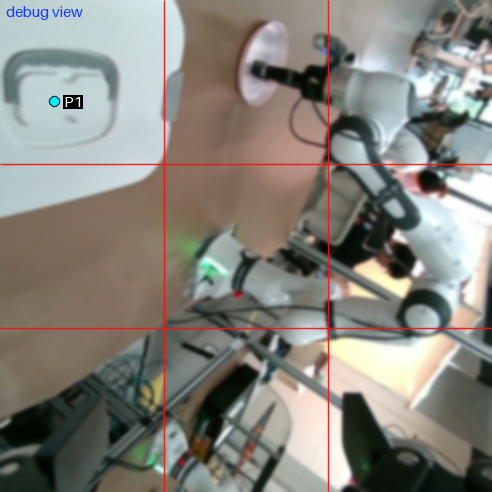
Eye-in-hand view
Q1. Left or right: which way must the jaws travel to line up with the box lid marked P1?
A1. Left.

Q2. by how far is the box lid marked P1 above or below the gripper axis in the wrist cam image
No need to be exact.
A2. Up 188 millimetres.

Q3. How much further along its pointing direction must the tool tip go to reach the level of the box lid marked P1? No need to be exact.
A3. 240 millimetres.

